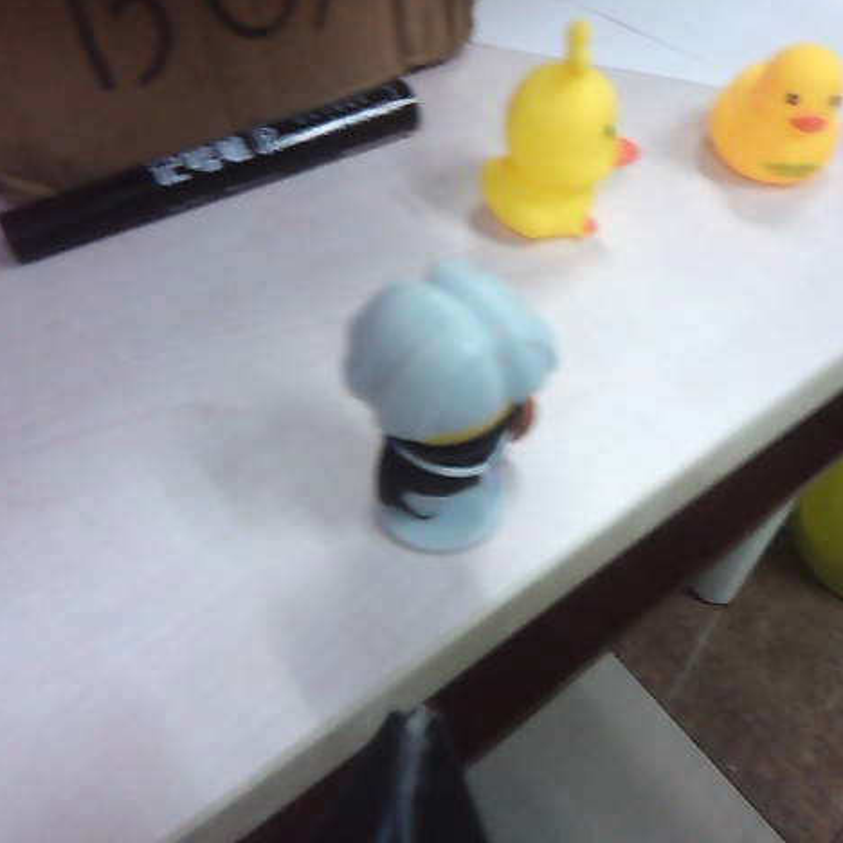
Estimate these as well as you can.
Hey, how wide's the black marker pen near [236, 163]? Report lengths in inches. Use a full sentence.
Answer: To fit around the black marker pen near [236, 163], the fingers should spread 0.7 in.
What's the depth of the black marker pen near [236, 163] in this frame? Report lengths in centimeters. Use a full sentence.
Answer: The black marker pen near [236, 163] lies at roughly 26.1 cm from the camera.
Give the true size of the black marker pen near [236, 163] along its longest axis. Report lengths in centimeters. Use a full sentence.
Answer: The true length of the black marker pen near [236, 163], not its pixel size, is 13.8 cm.
